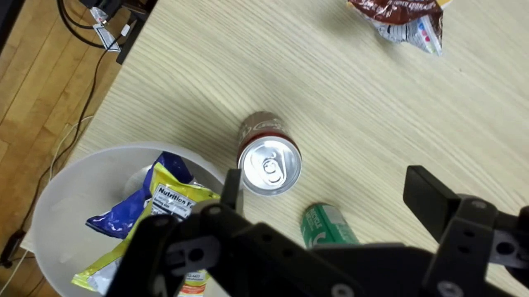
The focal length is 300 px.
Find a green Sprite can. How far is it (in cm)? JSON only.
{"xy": [326, 227], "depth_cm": 33.2}
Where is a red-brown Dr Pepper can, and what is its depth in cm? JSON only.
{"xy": [270, 165], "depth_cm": 25.7}
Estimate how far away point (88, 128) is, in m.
0.339
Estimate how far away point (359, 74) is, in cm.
34.3
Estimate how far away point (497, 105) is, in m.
0.367
